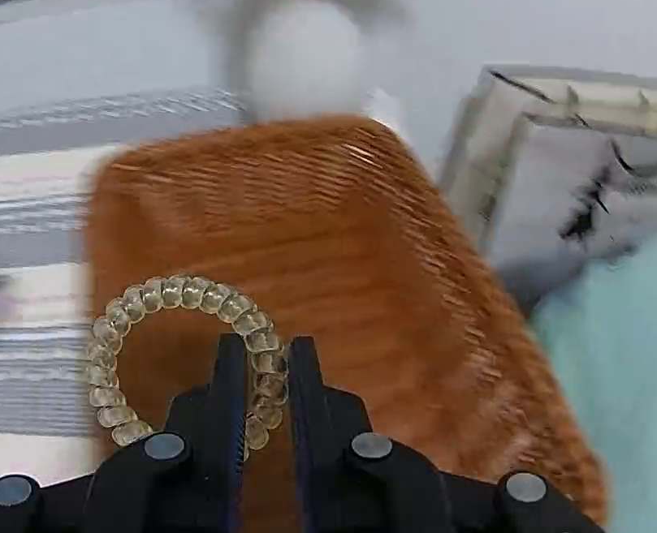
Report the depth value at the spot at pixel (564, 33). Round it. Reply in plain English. Seen from the camera, the spot at pixel (564, 33) lies at a depth of 17 in.
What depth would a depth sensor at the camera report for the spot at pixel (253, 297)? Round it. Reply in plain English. The spot at pixel (253, 297) sits 11 in from the camera.
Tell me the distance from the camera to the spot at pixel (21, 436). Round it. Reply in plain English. The photo places the spot at pixel (21, 436) at a depth of 9 in.
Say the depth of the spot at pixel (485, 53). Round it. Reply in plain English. The distance from the camera to the spot at pixel (485, 53) is 17 in.
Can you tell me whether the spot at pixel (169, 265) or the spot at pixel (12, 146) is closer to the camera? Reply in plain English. Of the spot at pixel (169, 265) and the spot at pixel (12, 146), the one in front from the camera's view is the spot at pixel (169, 265).
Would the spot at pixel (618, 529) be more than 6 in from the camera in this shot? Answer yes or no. yes
